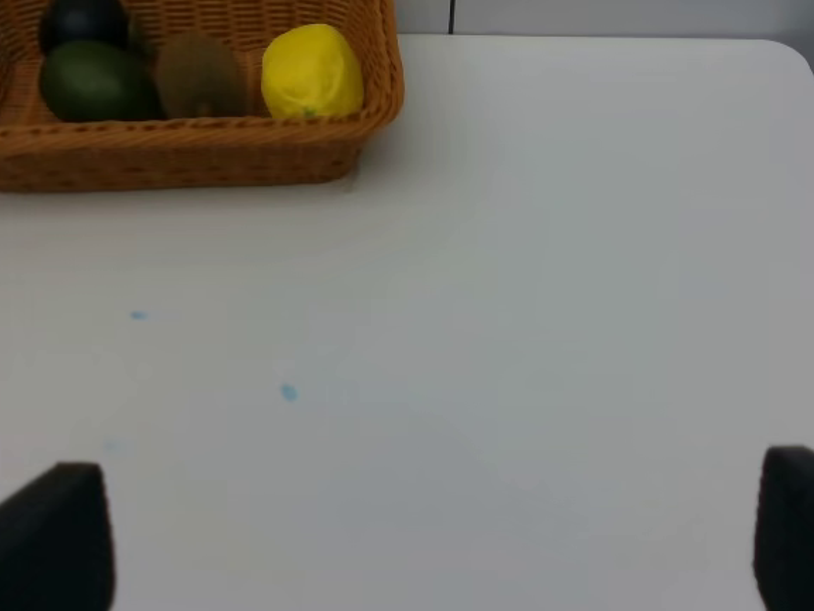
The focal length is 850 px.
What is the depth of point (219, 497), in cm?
36.5
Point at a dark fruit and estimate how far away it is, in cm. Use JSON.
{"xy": [86, 11], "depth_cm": 49.8}
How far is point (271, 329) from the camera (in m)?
0.425
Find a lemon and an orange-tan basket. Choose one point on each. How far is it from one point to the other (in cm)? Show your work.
Lemon: pixel (312, 68), depth ≈ 46.4 cm
Orange-tan basket: pixel (14, 146), depth ≈ 42.0 cm
Gap in the image plane ≈ 14.9 cm
Depth gap = 46.4 − 42.0 = 4.4 cm
Distance = √(gap in the image plane² + depth gap²) = √(14.9² + 4.4²) = 15.5 cm
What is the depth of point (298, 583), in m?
0.341
